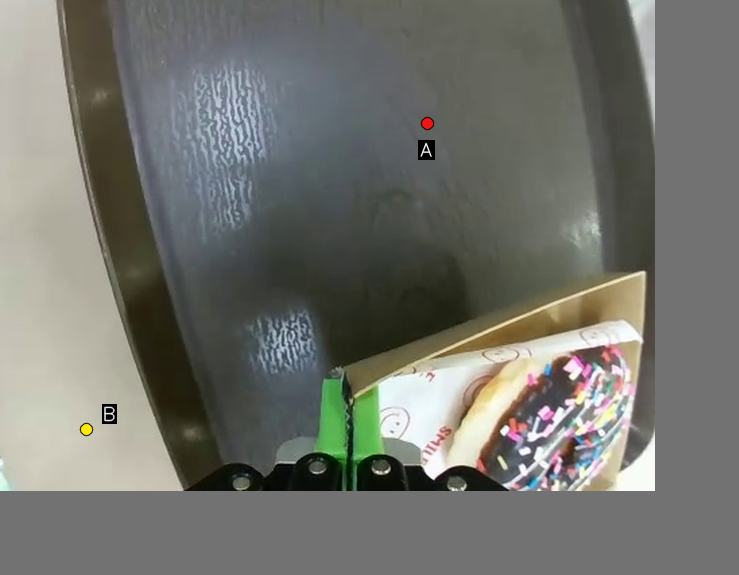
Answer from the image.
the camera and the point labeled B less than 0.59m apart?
yes
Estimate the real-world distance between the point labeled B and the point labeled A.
Approximately 0.440m.
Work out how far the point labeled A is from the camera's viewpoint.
Around 0.253m.
